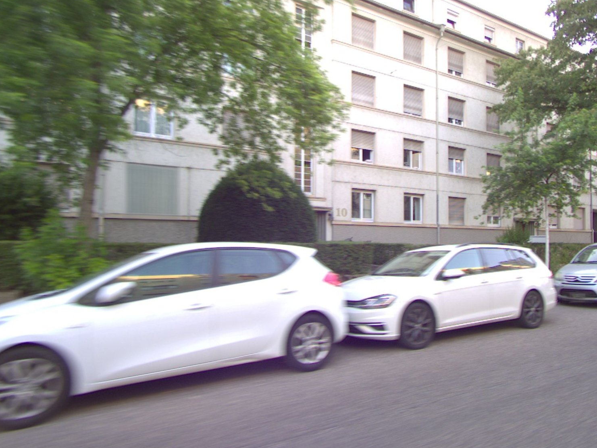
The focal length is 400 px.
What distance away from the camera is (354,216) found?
69.2 feet

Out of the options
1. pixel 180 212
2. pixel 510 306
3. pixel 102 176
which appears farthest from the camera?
pixel 180 212

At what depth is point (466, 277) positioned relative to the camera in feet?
19.5

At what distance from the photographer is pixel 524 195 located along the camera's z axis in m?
14.6

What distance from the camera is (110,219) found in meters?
15.8

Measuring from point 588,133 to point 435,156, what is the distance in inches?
411

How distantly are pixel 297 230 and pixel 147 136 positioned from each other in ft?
26.4

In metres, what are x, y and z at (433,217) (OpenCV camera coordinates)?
(8.07, -0.39, 23.28)

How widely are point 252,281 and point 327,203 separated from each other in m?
16.0

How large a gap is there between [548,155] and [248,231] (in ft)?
36.5

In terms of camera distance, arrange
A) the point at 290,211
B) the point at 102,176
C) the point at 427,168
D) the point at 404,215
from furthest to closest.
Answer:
the point at 404,215, the point at 427,168, the point at 102,176, the point at 290,211

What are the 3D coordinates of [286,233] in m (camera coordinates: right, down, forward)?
(-0.35, 0.28, 12.02)

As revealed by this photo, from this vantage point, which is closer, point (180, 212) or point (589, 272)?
point (589, 272)

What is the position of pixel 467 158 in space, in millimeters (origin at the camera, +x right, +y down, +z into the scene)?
(10844, -4059, 24721)

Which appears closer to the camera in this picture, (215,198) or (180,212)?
(215,198)

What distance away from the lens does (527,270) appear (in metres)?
6.73

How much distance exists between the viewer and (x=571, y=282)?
884 centimetres

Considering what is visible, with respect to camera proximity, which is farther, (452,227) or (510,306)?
(452,227)

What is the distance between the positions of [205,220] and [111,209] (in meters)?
5.49

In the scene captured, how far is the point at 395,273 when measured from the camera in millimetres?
5926

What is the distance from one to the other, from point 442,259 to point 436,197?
18.6 m

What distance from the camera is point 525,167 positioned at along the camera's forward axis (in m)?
14.6

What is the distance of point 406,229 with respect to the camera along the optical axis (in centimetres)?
2231
